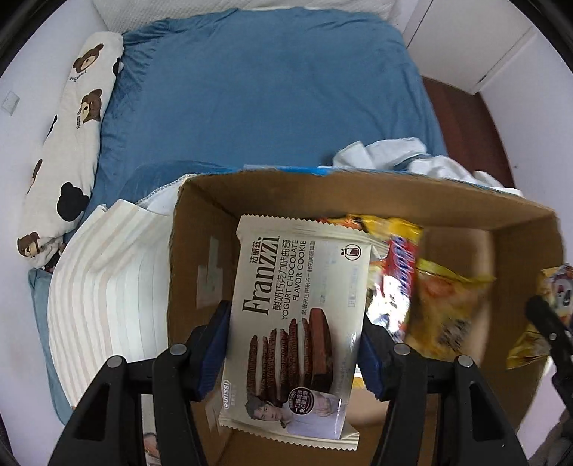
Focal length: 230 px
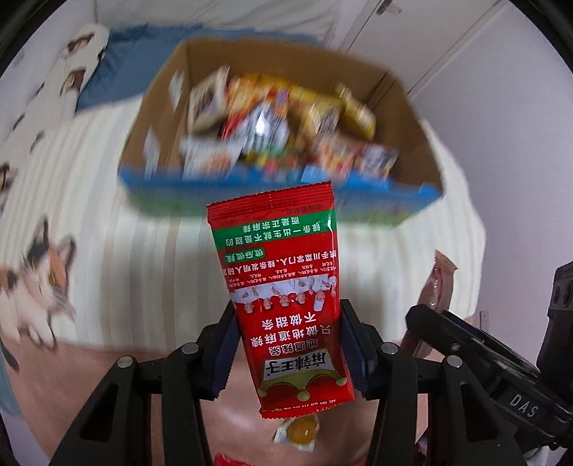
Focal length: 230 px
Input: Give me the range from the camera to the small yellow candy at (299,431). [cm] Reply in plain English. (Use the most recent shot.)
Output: Approximately 21.5 centimetres.
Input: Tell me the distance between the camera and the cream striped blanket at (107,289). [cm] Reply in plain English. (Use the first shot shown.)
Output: The cream striped blanket at (107,289) sits about 18.5 centimetres away.
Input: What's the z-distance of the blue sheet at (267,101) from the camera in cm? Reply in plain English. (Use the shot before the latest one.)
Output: Estimated at 60.9 centimetres.
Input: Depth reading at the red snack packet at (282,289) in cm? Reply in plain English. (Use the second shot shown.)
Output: Roughly 10.7 centimetres.
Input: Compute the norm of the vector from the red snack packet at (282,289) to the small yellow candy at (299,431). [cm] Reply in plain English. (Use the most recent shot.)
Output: Just about 25.6 centimetres.
